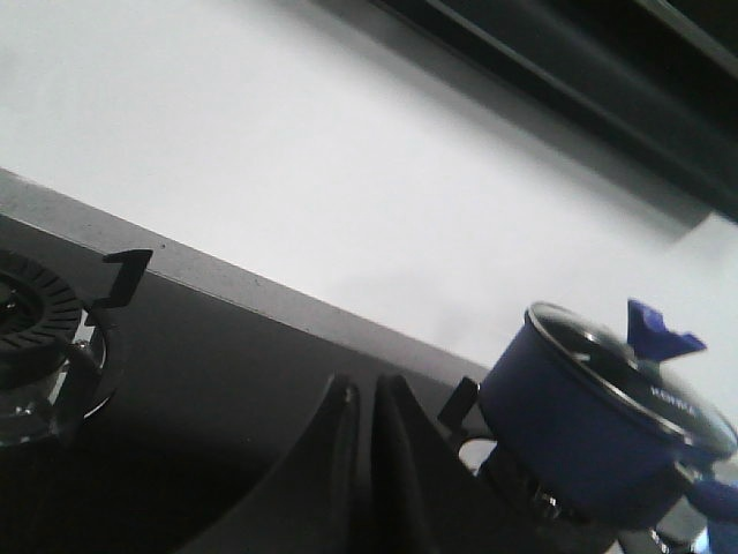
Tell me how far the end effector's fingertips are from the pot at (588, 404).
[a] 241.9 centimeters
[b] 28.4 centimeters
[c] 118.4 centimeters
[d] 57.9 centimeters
b
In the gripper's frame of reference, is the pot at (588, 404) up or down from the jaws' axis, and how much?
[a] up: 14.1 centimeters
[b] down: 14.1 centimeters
b
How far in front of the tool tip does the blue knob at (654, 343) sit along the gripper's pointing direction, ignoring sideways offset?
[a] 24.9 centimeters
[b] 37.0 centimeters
a
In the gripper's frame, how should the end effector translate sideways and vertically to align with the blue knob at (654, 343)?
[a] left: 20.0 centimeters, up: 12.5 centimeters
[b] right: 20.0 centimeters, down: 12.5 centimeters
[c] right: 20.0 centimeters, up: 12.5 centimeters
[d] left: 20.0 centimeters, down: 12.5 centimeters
b
